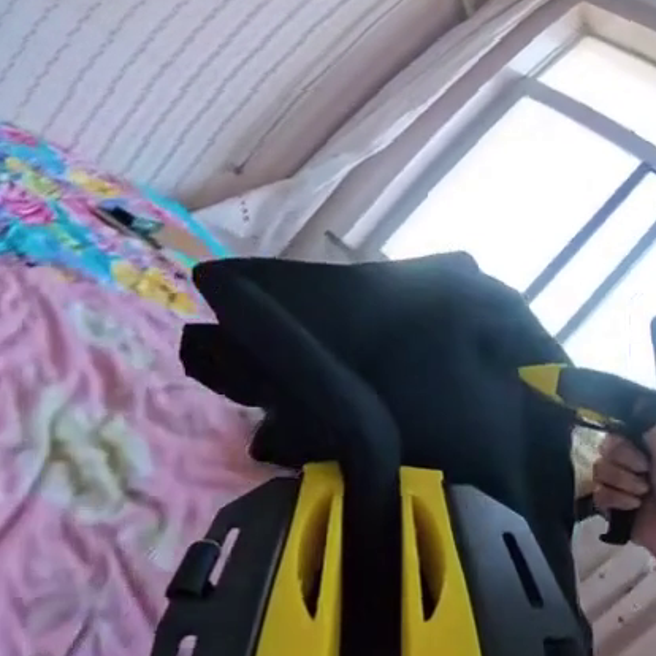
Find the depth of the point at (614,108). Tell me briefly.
About 7.0 feet.
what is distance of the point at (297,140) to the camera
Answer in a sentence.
The camera is 8.1 feet from the point at (297,140).
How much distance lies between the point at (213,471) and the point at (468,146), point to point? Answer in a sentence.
That's roughly 8.0 feet.
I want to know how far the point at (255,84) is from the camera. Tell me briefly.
Maybe 6.9 feet.
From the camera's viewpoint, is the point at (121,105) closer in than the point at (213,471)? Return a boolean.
False
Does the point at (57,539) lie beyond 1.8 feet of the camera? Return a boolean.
False
